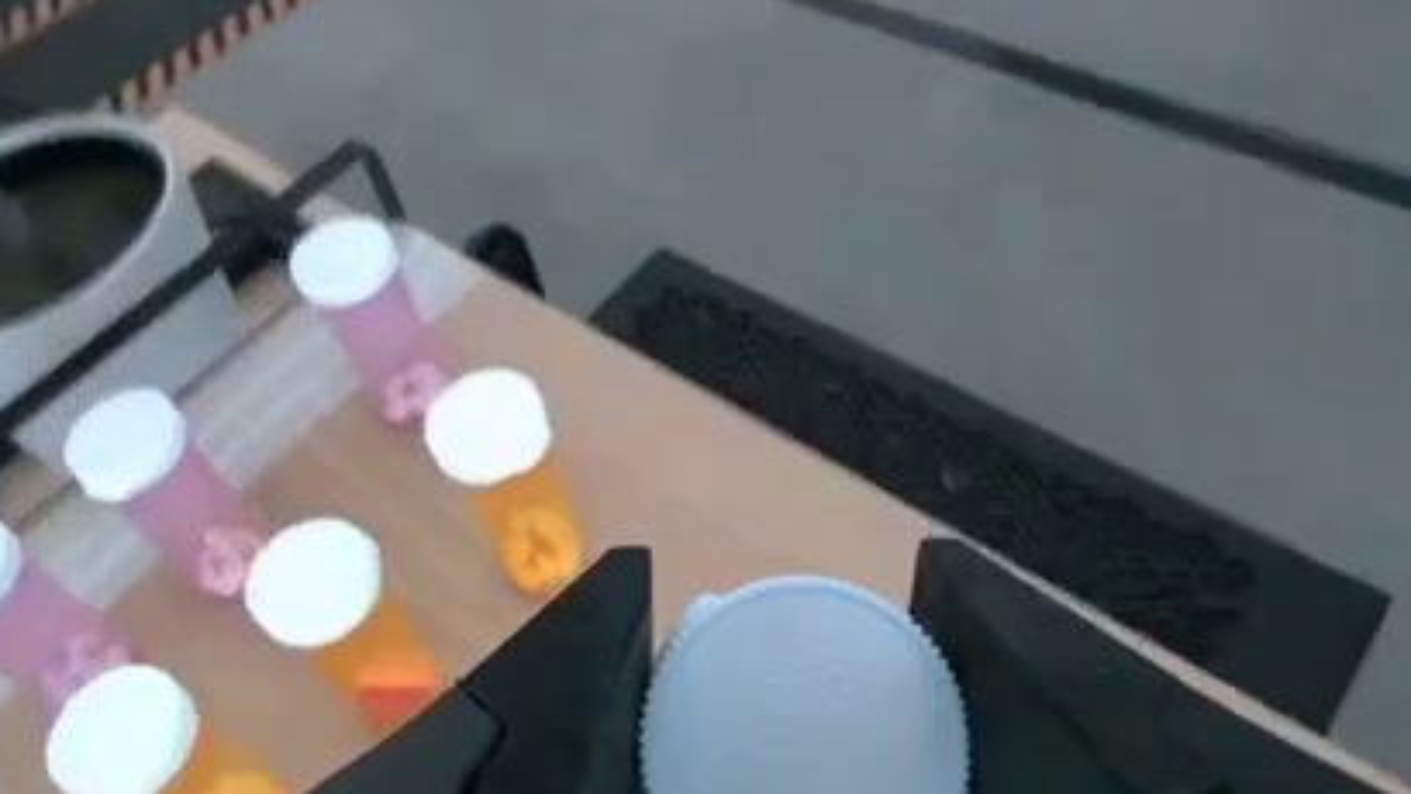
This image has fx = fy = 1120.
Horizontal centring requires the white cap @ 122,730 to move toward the right.
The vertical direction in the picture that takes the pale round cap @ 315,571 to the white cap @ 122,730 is down.
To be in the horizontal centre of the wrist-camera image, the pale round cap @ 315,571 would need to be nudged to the right.
